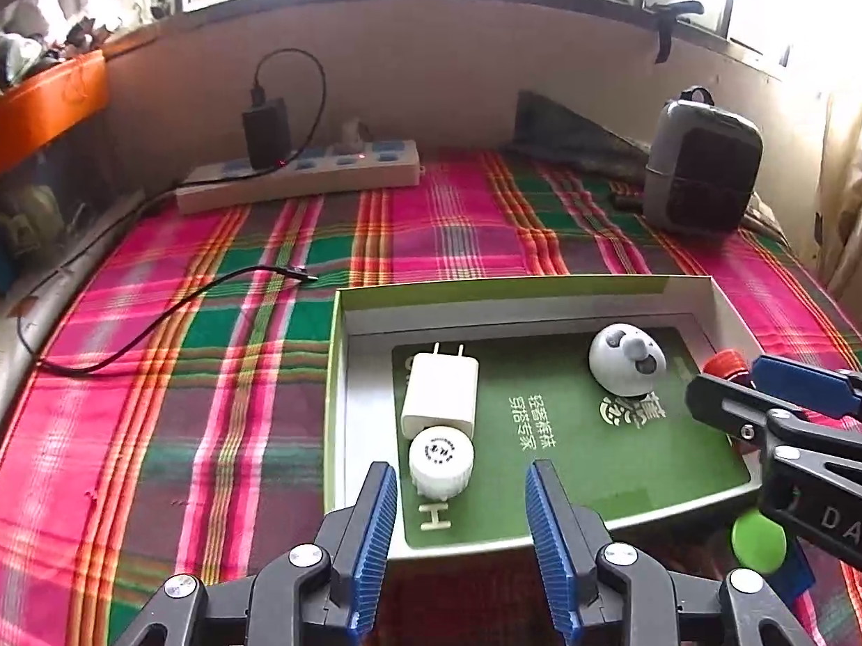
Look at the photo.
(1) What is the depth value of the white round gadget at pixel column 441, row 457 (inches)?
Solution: 6.9 inches
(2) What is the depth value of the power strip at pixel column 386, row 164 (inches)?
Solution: 14.7 inches
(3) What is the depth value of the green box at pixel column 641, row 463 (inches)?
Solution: 7.8 inches
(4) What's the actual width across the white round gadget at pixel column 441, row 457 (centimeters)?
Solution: 2.6 centimeters
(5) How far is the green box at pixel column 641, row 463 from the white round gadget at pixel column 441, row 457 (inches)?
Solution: 4.0 inches
